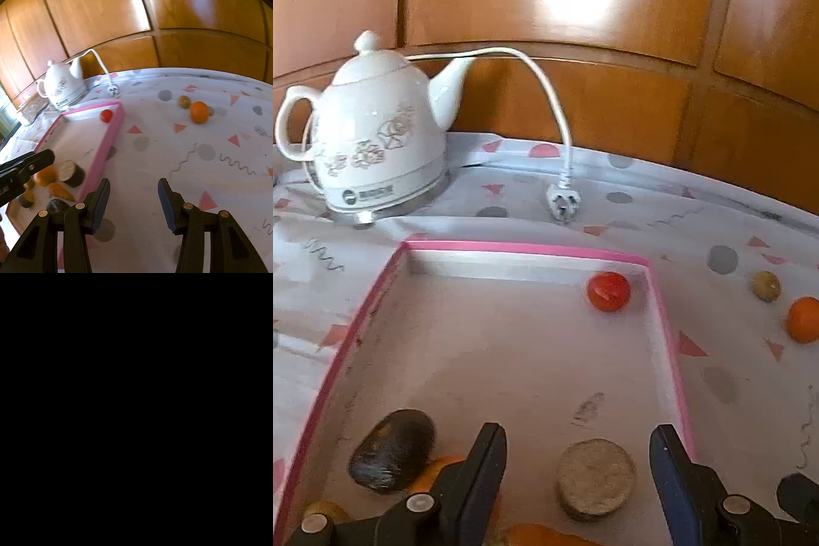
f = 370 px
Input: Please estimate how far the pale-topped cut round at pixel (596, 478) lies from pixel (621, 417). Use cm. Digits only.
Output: 6
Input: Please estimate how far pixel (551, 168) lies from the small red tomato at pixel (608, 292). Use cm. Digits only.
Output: 24
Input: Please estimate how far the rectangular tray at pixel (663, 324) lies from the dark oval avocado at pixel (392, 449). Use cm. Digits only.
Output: 16
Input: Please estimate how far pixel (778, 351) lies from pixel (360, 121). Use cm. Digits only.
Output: 41
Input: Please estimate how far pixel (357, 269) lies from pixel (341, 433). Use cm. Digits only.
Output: 15
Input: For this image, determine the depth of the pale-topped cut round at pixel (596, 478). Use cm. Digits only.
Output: 14
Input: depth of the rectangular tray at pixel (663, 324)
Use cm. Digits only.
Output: 21
